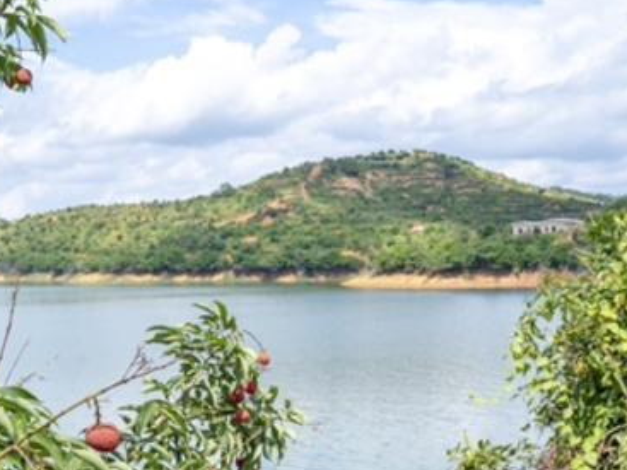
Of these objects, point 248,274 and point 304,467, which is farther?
point 248,274

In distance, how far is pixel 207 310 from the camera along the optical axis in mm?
3333

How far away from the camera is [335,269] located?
71852 millimetres

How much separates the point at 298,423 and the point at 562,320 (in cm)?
225

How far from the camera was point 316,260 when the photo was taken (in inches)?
2834

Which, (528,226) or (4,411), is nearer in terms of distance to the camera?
(4,411)

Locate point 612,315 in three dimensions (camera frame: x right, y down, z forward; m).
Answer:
(1.36, 0.37, 4.92)

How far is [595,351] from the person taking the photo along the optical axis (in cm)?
502

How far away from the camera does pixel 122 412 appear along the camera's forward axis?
3.44 metres

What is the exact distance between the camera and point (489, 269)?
63.8m

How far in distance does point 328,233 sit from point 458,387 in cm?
5262

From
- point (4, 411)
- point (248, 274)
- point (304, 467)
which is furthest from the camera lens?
point (248, 274)

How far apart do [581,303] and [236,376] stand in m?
2.41

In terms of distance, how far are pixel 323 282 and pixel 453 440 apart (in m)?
54.2

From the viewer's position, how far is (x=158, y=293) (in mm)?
63727

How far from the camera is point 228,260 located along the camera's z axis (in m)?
73.1

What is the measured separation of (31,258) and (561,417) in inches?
2347

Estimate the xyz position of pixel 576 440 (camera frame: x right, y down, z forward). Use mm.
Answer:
(1167, 922, 4800)

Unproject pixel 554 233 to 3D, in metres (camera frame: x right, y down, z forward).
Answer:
(14.22, -0.11, 63.60)

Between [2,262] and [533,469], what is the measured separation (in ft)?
130

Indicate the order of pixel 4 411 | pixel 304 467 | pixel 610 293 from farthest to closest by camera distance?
pixel 304 467, pixel 610 293, pixel 4 411

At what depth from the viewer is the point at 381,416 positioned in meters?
21.2
